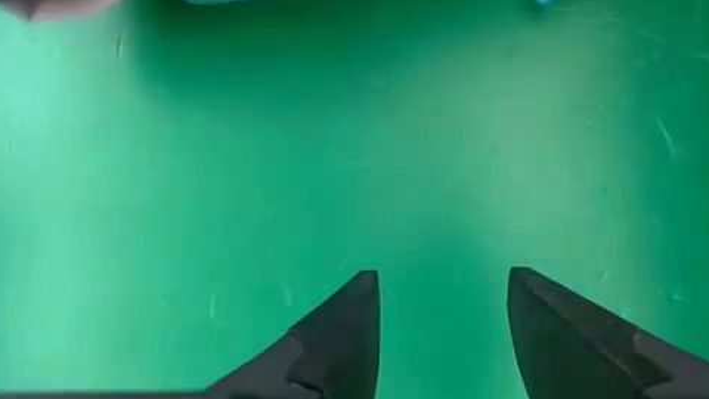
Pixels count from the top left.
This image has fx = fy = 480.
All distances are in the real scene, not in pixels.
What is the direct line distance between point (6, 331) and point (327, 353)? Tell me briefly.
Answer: 26 cm
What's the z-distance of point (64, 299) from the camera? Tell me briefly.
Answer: The camera is 25 cm from point (64, 299).
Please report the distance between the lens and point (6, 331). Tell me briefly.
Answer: 26 cm or so.
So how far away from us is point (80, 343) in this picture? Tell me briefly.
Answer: I'd say 25 cm.
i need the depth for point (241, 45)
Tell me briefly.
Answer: Around 25 cm.
